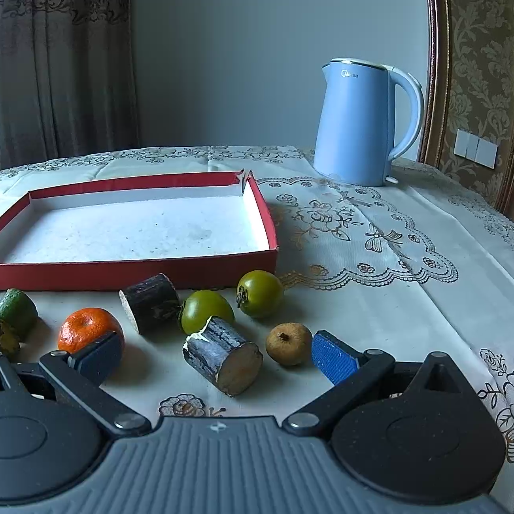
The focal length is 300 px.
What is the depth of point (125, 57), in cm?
107.0
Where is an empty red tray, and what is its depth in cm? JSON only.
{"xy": [117, 275], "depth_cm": 22.3}
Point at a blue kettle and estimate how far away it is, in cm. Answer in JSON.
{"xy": [365, 123], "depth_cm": 42.1}
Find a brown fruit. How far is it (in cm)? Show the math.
Location: (288, 343)
Endpoints: (289, 322), (289, 367)
Span in pixels = 367 - 322 = 45 px
True span ≈ 2.8 cm
Depth = focal length * true span / span in pixels = 300 * 2.8 / 45 = 18.7 cm
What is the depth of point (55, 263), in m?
0.213
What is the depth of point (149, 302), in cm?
19.2
